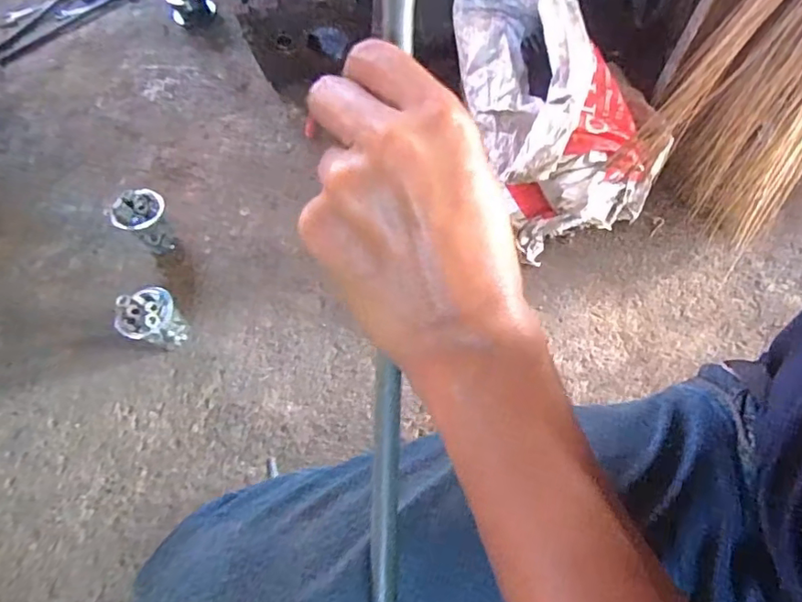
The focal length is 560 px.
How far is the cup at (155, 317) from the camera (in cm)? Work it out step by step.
Edge pixels: (113, 325), (188, 325)
True size ≈ 10.7 cm
Apparent size = 188 - 113 = 75 px
Distance from the camera = focal length * true size / apparent size = 560 * 10.7 / 75 = 79.9 cm
